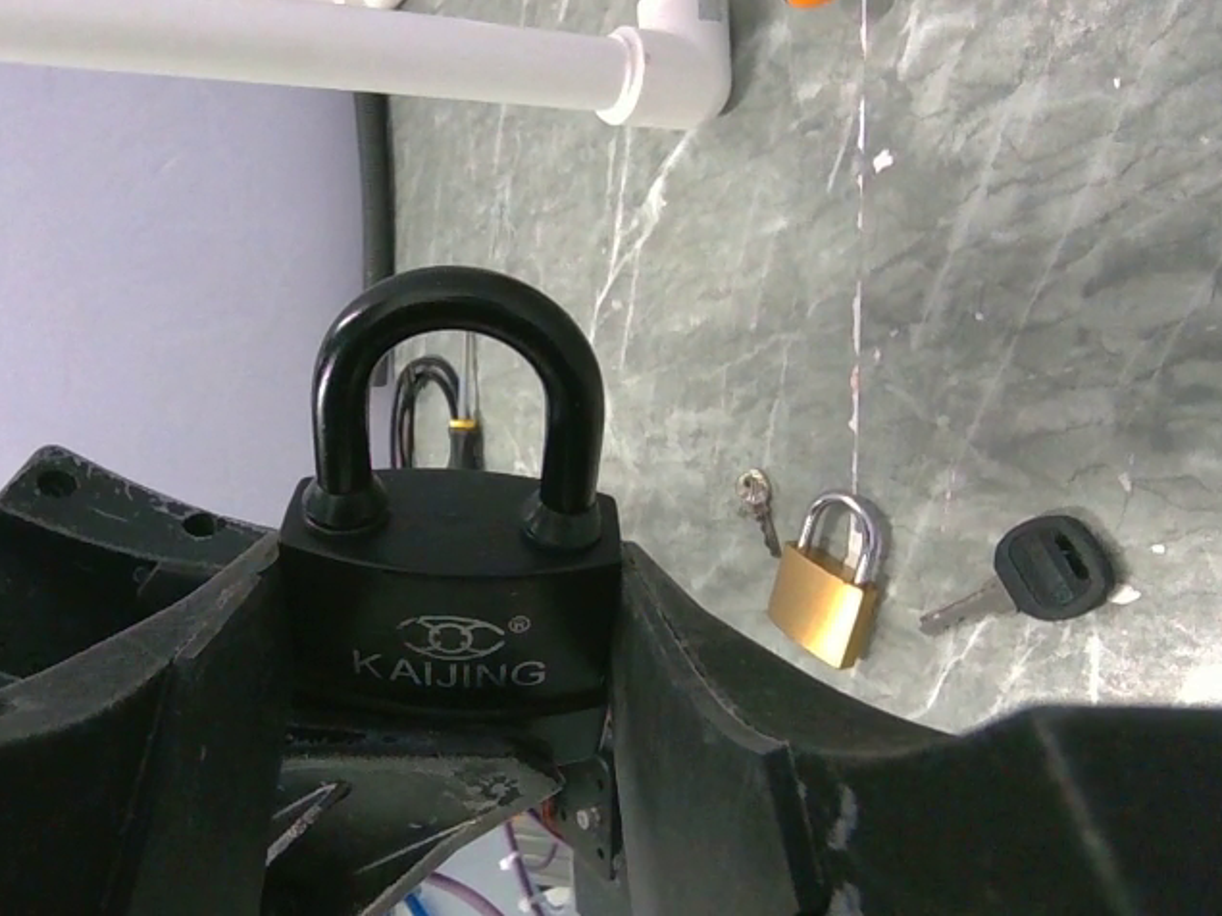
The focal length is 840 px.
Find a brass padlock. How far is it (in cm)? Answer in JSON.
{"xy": [822, 603], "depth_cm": 28.7}
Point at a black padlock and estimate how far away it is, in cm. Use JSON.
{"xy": [447, 564], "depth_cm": 12.2}
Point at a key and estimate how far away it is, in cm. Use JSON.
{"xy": [1053, 568], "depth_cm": 21.9}
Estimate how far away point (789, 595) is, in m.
0.301
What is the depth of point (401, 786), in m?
0.135
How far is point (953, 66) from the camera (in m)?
0.238
